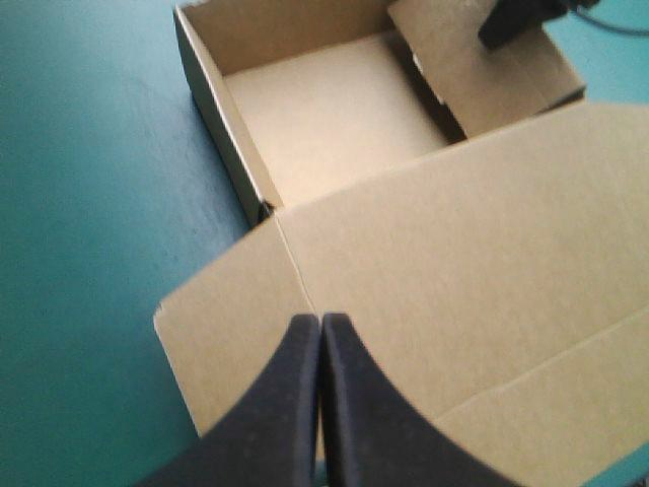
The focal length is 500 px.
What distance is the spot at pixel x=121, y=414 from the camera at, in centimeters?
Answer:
approx. 36.4 centimeters
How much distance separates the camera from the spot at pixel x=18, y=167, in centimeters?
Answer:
approx. 43.0 centimeters
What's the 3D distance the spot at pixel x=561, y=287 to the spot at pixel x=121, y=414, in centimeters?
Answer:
approx. 30.6 centimeters
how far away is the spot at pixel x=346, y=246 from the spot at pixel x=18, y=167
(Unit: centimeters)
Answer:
approx. 33.5 centimeters
